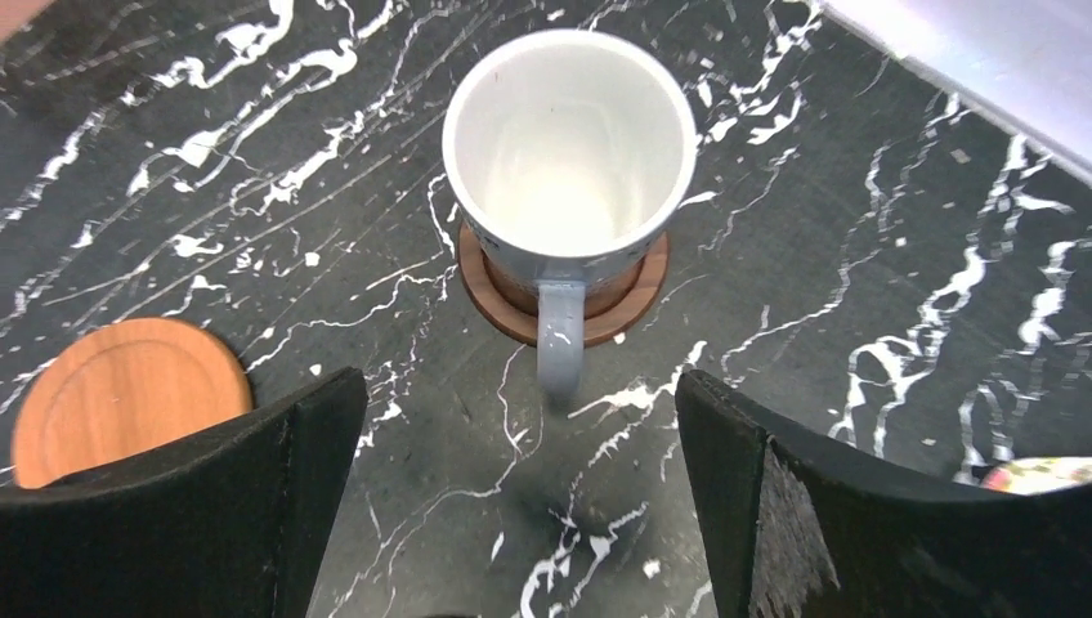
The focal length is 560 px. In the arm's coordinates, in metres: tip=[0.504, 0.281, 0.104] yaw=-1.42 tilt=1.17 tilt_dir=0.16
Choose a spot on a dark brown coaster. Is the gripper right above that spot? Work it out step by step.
Dark brown coaster: pixel (623, 299)
Spot straight below the gripper: (528, 416)
Error right in the image ≈ 0.039 m
Error up in the image ≈ 0.047 m
Image right, in the arm's axes = (cos(yaw), sin(yaw)) = (cos(-1.42), sin(-1.42)) = (0.150, -0.989)
Image up, in the arm's axes = (-sin(yaw), cos(yaw)) = (0.989, 0.150)
Move = error right · image right + error up · image up = 0.039 · (0.150, -0.989) + 0.047 · (0.989, 0.150) = (0.052, -0.032) m
New position = tip + move = (0.504, 0.281) + (0.052, -0.032) = (0.556, 0.249) m
Length of the move = √(0.052² + (-0.032)²) = 0.061 m
Lined up (within 0.02 m)? 0.061 ≥ 0.02, so no
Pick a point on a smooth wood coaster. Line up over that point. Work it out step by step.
Smooth wood coaster: pixel (142, 385)
Spot straight below the gripper: (528, 416)
Error right in the image ≈ -0.155 m
Error up in the image ≈ 0.012 m
Image right, in the arm's axes = (cos(yaw), sin(yaw)) = (cos(-1.42), sin(-1.42)) = (0.150, -0.989)
Image up, in the arm's axes = (-sin(yaw), cos(yaw)) = (0.989, 0.150)
Move = error right · image right + error up · image up = -0.155 · (0.150, -0.989) + 0.012 · (0.989, 0.150) = (-0.011, 0.155) m
New position = tip + move = (0.504, 0.281) + (-0.011, 0.155) = (0.493, 0.436) m
Length of the move = √((-0.011)² + 0.155²) = 0.155 m
Already lined up (within 0.02 m)? 0.155 ≥ 0.02, so no
